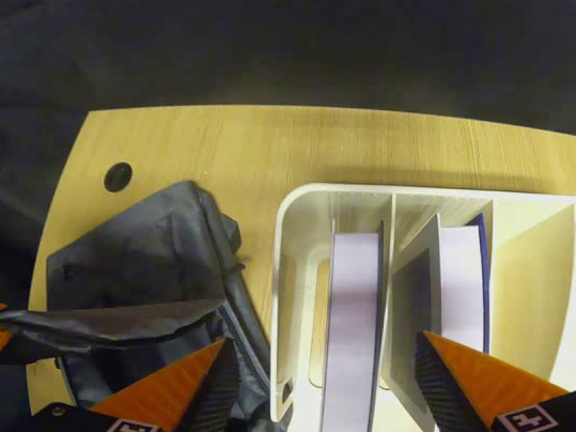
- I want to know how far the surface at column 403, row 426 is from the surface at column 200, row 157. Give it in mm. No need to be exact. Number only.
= 523
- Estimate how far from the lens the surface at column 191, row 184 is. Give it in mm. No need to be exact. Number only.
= 470
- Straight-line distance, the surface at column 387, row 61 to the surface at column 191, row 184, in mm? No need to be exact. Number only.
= 318
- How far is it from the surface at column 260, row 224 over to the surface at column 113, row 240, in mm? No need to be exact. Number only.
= 212
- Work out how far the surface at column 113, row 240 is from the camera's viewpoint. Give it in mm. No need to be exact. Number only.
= 441
